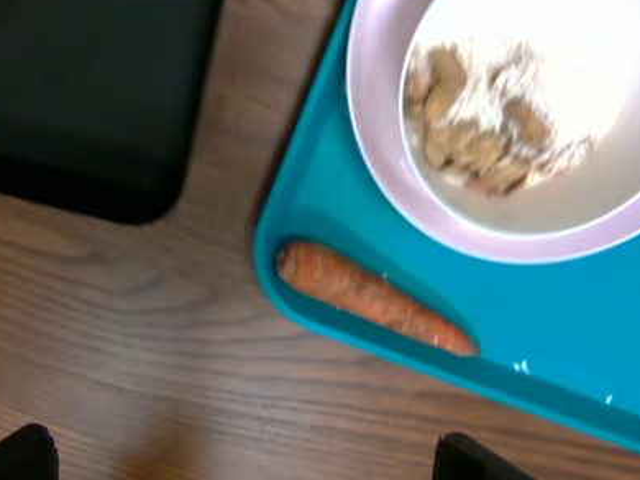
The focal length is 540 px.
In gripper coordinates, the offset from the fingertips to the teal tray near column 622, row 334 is 8.3 inches to the right, 3.7 inches down and 7.1 inches forward.
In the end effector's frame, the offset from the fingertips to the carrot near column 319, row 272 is 1.4 inches to the right, 1.9 inches down and 6.5 inches forward.
